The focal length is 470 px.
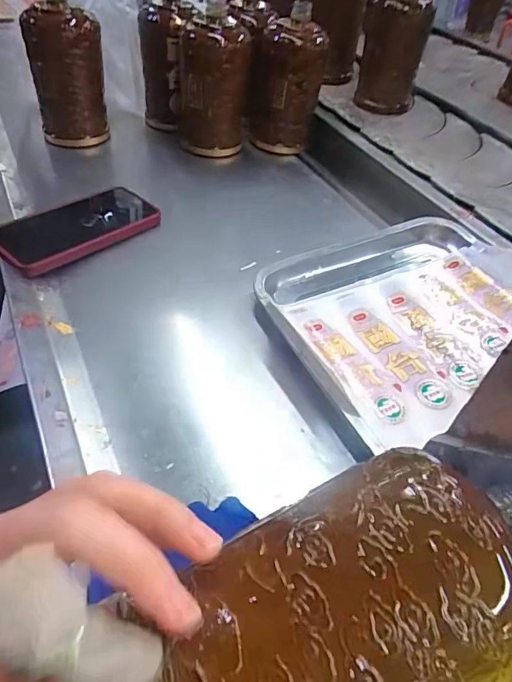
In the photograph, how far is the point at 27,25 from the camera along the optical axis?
21.72 inches

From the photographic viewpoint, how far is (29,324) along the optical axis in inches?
15.94

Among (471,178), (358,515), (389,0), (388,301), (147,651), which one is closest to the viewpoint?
(147,651)

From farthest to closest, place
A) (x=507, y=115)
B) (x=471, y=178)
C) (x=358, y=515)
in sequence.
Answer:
(x=507, y=115) > (x=471, y=178) > (x=358, y=515)

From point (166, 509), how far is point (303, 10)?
0.684 metres

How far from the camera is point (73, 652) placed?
0.137 m

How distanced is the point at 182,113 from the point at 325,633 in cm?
65.8

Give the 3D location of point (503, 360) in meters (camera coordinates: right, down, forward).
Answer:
(0.112, 0.009, 0.214)

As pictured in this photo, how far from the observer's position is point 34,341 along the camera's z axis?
1.294ft

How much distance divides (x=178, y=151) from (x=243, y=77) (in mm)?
134

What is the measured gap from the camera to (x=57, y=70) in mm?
579

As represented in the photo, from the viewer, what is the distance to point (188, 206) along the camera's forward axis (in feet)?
2.332

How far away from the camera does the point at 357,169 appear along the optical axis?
2.098ft

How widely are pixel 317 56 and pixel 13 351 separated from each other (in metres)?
0.619

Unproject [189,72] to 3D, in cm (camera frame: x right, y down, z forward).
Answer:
(-8.7, -35.1, 60.8)

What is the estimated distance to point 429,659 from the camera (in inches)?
6.00

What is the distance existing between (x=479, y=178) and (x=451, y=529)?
0.592 meters

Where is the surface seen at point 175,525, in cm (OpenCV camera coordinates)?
(-2.9, 6.7, 17.1)

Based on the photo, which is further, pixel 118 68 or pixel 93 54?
pixel 118 68

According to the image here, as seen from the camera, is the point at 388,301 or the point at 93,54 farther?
the point at 93,54

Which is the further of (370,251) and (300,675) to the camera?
(370,251)

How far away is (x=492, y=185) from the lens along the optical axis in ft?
2.040

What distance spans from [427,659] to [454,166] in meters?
0.646
